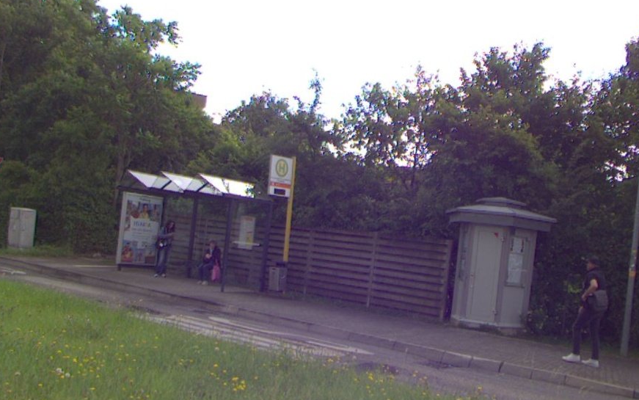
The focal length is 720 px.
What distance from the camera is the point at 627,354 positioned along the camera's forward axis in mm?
13890

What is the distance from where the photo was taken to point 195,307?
15.8m

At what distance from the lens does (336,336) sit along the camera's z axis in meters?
13.2

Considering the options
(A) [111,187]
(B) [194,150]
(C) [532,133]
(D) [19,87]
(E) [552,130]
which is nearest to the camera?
(C) [532,133]

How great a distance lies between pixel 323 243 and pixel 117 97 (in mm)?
9461

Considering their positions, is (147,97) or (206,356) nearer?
(206,356)

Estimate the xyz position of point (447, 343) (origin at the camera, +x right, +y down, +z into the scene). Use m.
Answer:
(2.32, 2.48, 12.78)

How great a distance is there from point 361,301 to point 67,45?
1667 centimetres

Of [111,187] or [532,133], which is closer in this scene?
[532,133]

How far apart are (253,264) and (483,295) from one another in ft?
24.3

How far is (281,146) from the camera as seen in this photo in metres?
19.5

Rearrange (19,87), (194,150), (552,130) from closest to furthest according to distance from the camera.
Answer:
(552,130), (194,150), (19,87)

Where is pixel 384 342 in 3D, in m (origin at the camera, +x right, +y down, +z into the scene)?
(1.15, 2.42, 12.56)

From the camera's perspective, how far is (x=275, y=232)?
1978 cm

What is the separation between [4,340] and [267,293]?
38.1 ft

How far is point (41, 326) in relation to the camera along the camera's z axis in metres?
8.61

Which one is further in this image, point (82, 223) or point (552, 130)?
point (82, 223)

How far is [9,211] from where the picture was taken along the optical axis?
25.5 meters

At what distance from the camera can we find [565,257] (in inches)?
643

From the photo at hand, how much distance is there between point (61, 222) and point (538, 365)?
60.9ft

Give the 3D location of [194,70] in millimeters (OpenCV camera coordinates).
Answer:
(-4325, -4316, 25995)

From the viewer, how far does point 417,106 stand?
63.7 feet

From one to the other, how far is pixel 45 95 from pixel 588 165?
77.3 ft
